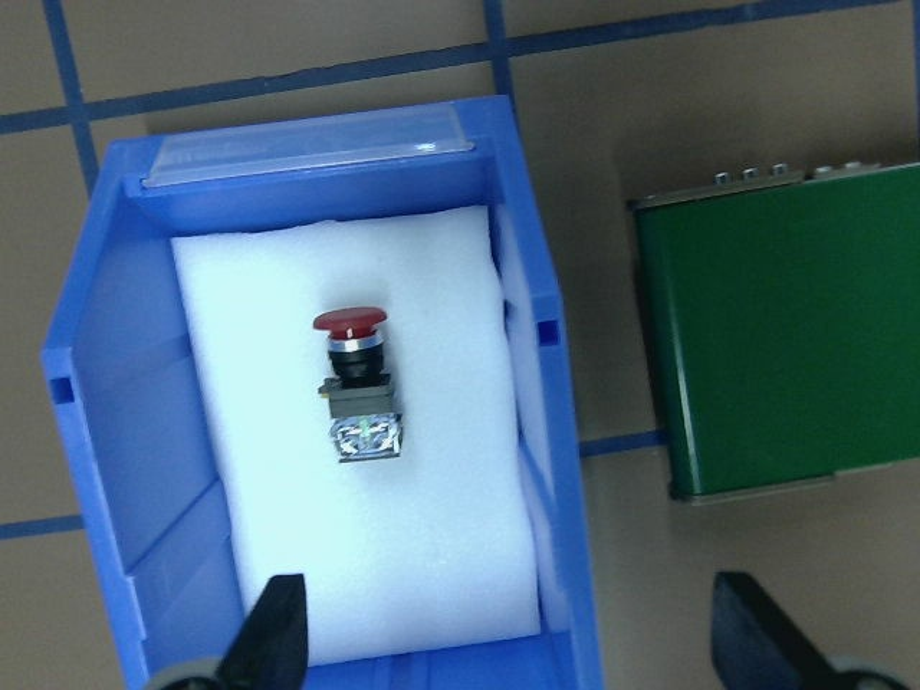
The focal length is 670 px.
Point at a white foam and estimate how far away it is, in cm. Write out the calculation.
Location: (410, 546)
Opposite edges: (330, 222), (390, 653)
Size in the image = √((390 − 330)² + (653 − 222)²) = 435 px
Physical size ≈ 25.1 cm
Distance from the camera = focal length × physical size ÷ size in the image = 670 × 25.1 ÷ 435 = 38.7 cm
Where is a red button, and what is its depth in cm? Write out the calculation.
Location: (352, 322)
Opposite edges: (315, 327), (384, 319)
Size in the image = √((384 − 315)² + (327 − 319)²) = 69 px
Physical size ≈ 3.4 cm
Distance from the camera = focal length × physical size ÷ size in the image = 670 × 3.4 ÷ 69 = 33.0 cm
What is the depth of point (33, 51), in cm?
35.8
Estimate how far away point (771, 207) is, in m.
0.321
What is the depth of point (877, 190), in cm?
32.2
